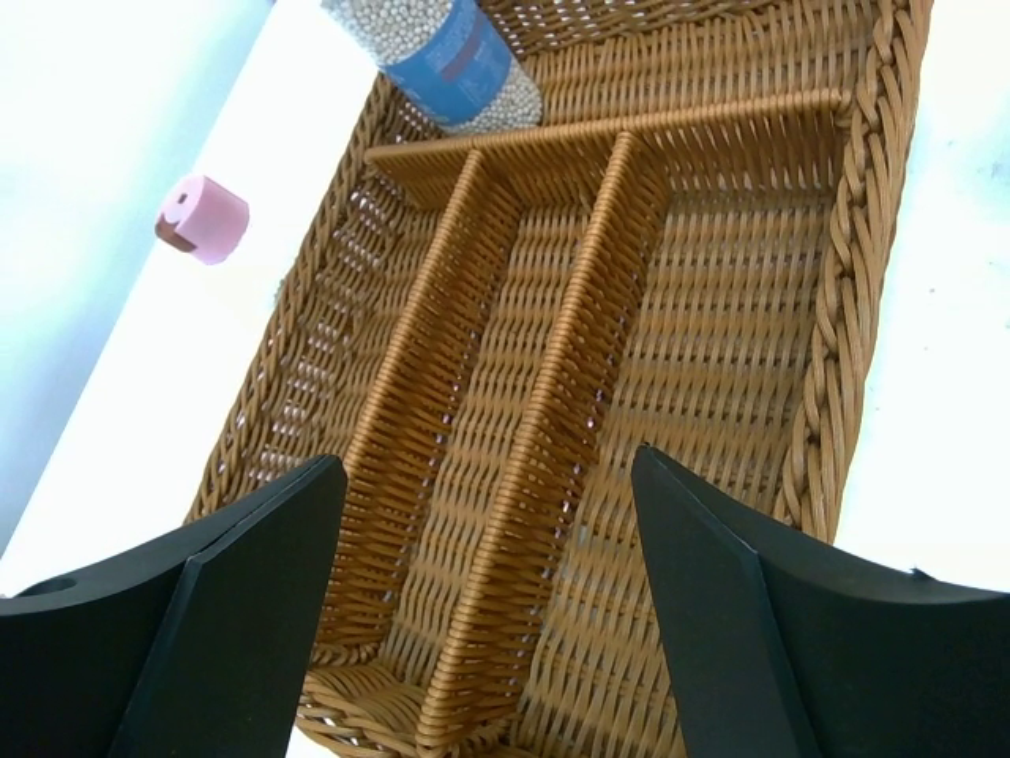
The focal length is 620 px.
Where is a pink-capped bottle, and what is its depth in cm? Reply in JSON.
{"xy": [205, 218], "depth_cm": 36.1}
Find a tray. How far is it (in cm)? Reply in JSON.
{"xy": [876, 237], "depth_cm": 18.9}
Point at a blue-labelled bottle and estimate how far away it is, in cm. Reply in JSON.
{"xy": [450, 56], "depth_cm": 30.9}
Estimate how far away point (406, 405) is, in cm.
29.4
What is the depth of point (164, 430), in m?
0.49
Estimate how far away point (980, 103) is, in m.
0.24
